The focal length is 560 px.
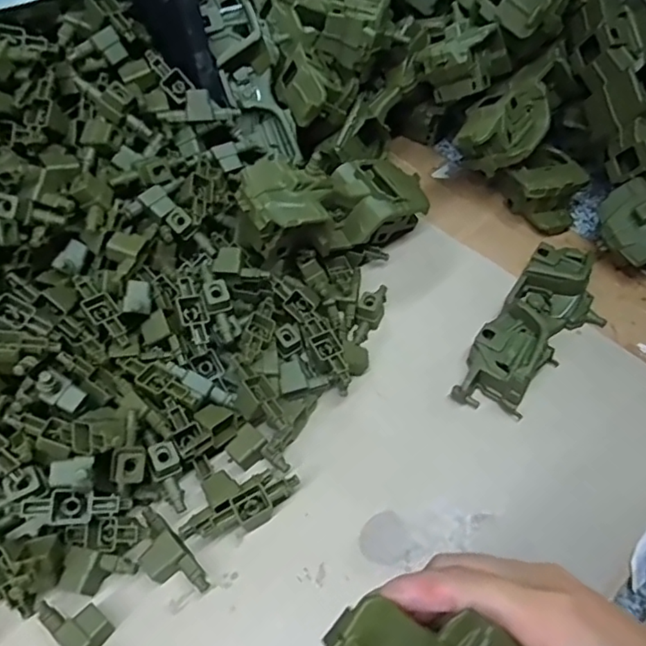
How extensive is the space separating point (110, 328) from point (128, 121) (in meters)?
0.179

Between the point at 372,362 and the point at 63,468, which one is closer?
the point at 63,468

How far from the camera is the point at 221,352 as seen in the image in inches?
17.74

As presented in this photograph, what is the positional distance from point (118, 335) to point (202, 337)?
0.059 metres

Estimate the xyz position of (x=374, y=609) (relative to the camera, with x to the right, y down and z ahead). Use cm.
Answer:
(2.1, 11.4, 22.3)

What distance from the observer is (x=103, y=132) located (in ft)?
1.512

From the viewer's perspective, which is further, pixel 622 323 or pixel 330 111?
pixel 330 111

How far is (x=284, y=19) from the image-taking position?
566 mm

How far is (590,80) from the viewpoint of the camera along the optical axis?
515 millimetres

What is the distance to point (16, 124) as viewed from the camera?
441mm

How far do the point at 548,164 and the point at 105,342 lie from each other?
0.443 metres

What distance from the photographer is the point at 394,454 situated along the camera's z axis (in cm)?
41.9

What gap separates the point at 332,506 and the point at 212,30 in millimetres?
427

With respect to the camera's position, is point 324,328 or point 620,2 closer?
point 324,328

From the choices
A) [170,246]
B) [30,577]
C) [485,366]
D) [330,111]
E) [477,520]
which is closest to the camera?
[30,577]

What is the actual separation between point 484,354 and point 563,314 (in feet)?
0.309

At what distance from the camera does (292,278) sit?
0.482m

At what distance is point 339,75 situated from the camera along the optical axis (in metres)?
0.532

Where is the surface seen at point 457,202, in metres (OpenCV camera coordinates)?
(0.146, -0.130, 0.586)

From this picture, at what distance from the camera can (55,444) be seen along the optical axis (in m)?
0.375

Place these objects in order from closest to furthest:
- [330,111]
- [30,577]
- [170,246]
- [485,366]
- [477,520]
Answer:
1. [30,577]
2. [477,520]
3. [485,366]
4. [170,246]
5. [330,111]

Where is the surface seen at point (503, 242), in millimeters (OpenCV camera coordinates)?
(188, -83, 560)

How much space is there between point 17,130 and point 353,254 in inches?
11.10
